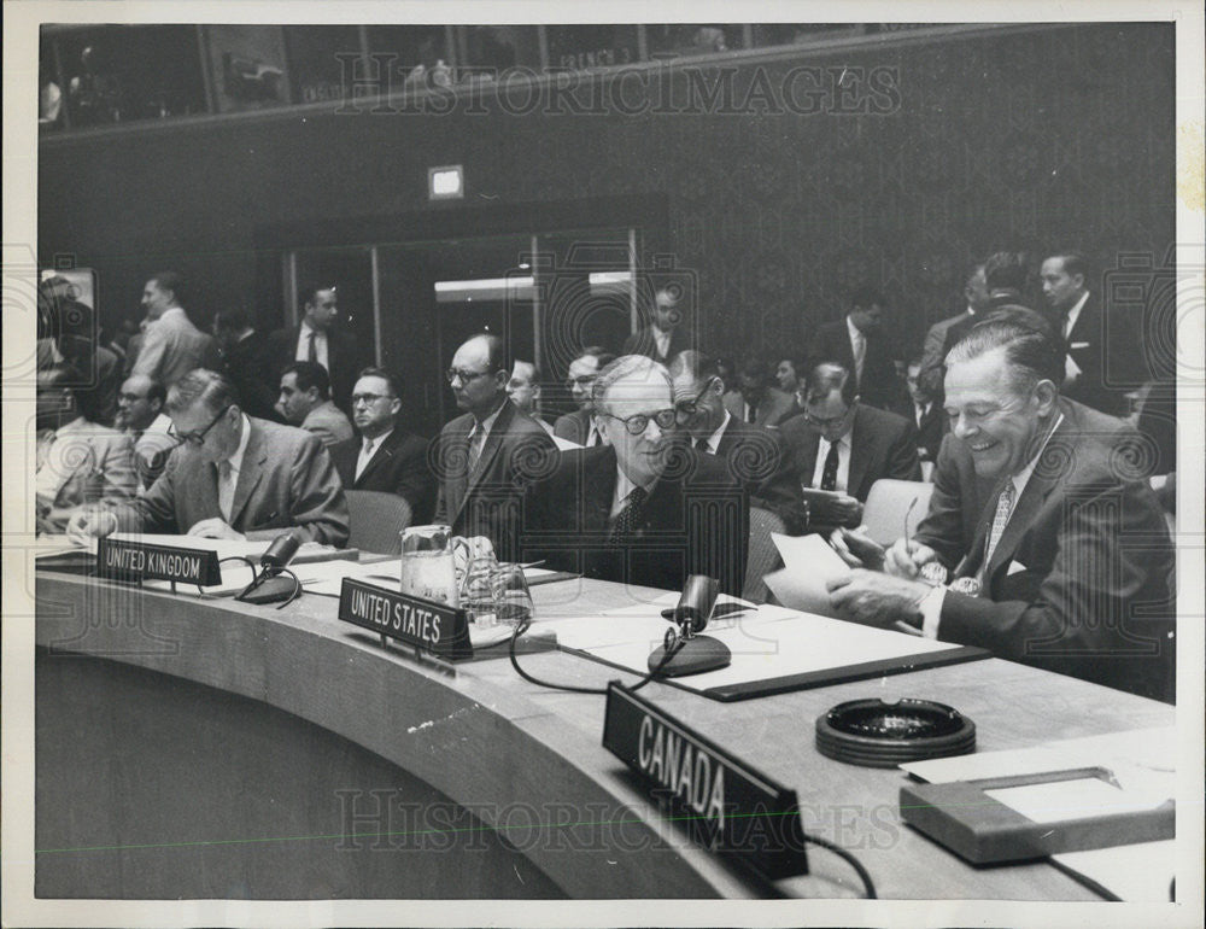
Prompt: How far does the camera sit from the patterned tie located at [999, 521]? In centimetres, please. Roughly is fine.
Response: 296 cm

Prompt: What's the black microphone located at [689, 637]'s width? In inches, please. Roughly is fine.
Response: 4 in

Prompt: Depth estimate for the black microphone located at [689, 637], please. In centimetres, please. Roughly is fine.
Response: 272 cm

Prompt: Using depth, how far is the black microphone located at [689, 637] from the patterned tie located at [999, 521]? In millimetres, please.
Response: 631 mm

